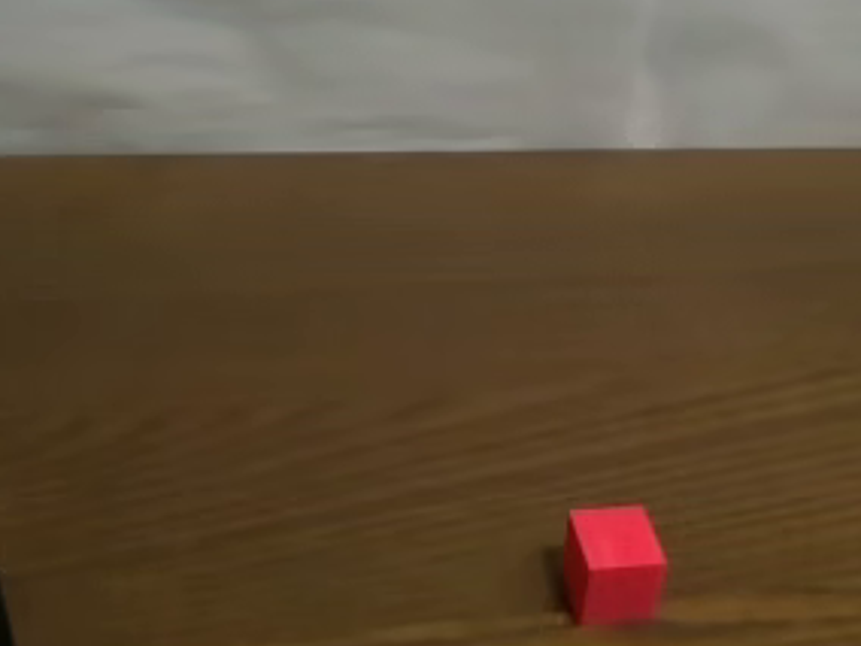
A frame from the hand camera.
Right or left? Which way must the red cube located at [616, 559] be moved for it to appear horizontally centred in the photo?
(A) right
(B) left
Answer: (B)
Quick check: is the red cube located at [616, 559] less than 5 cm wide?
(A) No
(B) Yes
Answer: (B)
